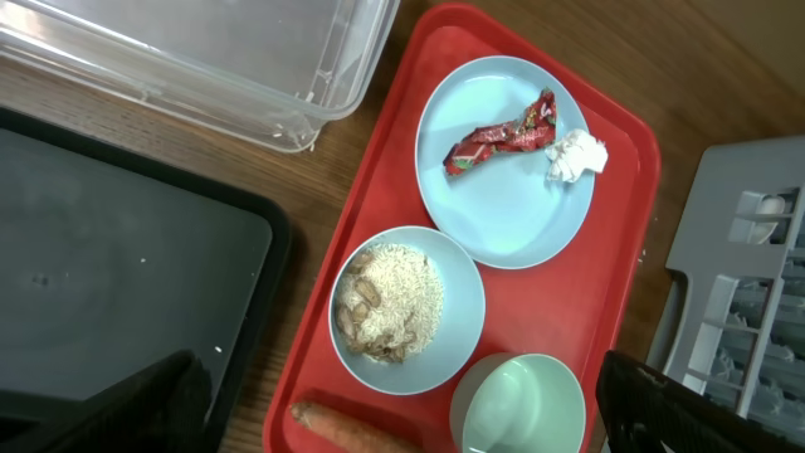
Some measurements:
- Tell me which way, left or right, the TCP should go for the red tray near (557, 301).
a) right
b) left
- a)
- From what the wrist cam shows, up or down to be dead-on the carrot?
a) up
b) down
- b)
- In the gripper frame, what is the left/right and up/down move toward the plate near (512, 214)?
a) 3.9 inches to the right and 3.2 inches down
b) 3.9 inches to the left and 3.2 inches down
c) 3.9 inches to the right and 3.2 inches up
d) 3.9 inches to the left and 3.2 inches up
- a)
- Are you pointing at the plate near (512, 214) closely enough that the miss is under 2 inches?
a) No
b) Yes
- a)
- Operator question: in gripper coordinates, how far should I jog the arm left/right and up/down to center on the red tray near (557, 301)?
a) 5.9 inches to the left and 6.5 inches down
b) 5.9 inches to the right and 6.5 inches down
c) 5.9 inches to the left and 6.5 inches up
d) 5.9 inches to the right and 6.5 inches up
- b)
